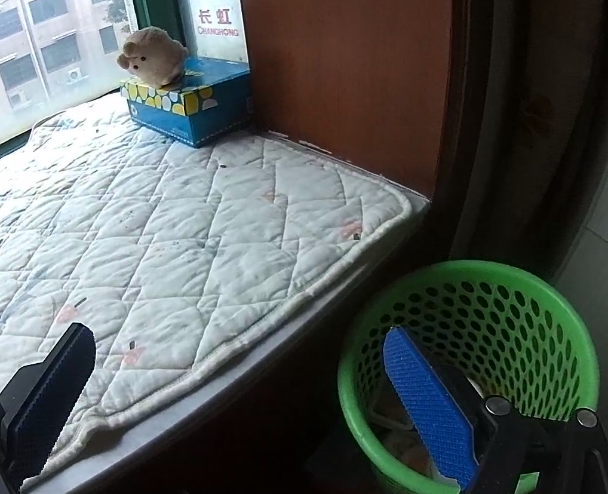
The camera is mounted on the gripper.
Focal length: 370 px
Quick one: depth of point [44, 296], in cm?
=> ~30.8 centimetres
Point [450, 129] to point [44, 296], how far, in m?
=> ~0.452 metres
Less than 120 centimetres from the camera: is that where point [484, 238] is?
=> yes
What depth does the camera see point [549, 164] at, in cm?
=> ~54.4 centimetres
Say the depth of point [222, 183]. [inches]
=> ~17.2 inches
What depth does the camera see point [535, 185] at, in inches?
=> ~23.1 inches
